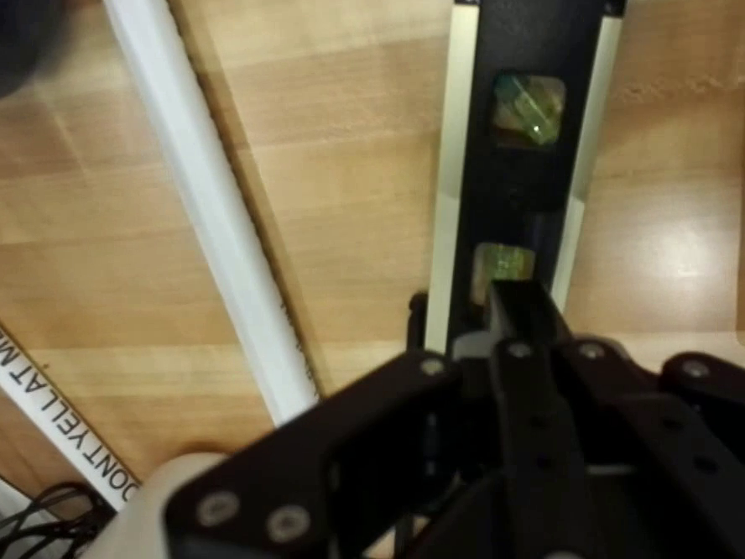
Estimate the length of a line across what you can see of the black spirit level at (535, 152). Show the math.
Physical size: about 4.0 cm
Edge pixels: (440, 142), (594, 159)
Size in pixels = sqrt((594 - 440)^2 + (159 - 142)^2) = 155 px
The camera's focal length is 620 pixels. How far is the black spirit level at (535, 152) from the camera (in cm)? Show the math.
Distance from the camera = focal length * physical size / size in pixels = 620 * 4.0 / 155 = 16.0 cm
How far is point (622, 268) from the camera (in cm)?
20.3
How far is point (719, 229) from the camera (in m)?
0.190
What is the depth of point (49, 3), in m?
0.198
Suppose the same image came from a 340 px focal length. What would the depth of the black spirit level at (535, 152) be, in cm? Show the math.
Distance from the camera = focal length * physical size / size in pixels = 340 * 4.0 / 155 = 8.8 cm
